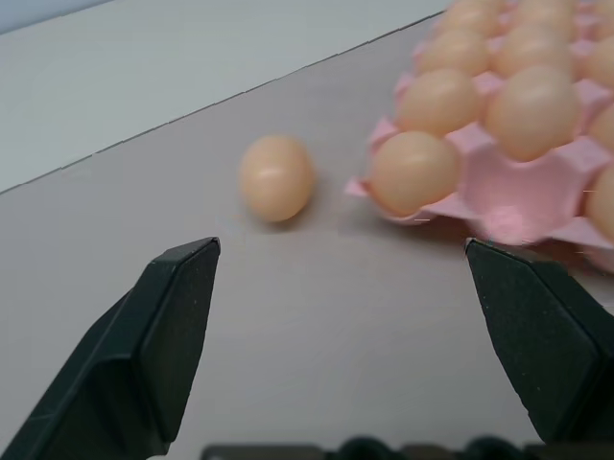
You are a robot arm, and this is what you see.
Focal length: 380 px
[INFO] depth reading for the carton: 16.2 cm
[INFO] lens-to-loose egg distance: 17.3 cm
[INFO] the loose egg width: 3.7 cm
